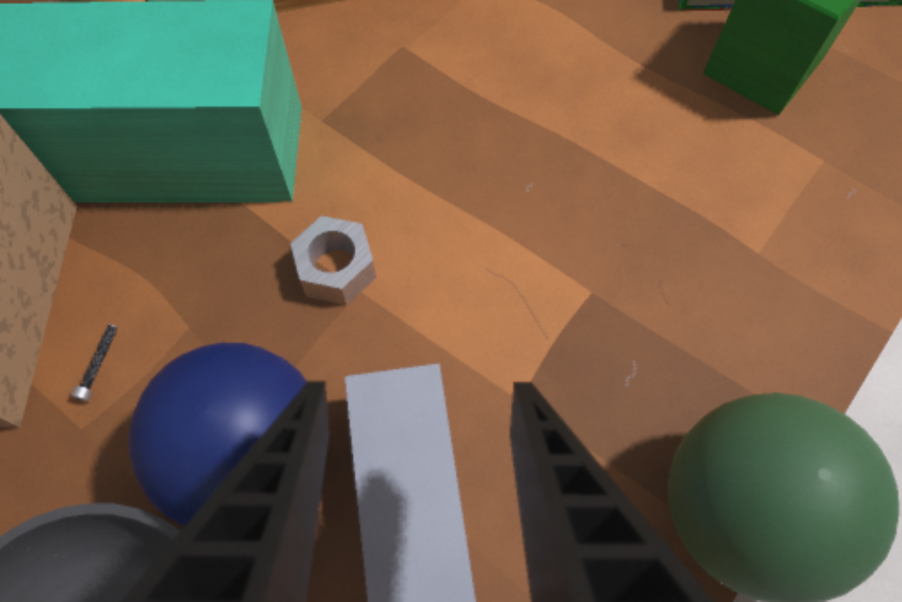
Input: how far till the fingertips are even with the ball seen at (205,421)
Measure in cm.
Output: About 1.7 cm, forward only.
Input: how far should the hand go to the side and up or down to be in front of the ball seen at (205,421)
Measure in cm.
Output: 5.5 cm left and 1.6 cm down, then it's aligned.
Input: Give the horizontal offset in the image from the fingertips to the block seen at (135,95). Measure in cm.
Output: Something like 8.9 cm left.
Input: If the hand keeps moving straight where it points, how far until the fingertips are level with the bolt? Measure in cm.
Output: 7.6 cm from the fingertips.
